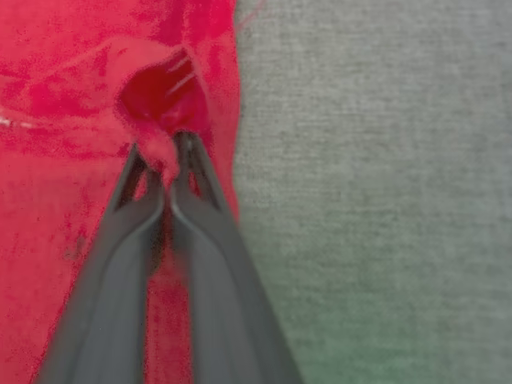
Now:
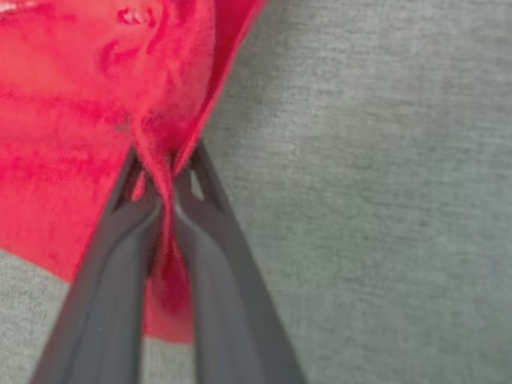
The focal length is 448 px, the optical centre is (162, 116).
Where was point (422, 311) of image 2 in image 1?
out of view
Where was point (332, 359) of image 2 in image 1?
out of view
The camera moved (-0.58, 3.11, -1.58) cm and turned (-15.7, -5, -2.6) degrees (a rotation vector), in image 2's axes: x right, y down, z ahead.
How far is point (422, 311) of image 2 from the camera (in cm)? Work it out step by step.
Same point in image 1: out of view, so can't triangulate
Estimated depth ~ 11.9 cm
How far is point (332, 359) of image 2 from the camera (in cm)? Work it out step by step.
Same point in image 1: out of view, so can't triangulate
Estimated depth ~ 12.3 cm
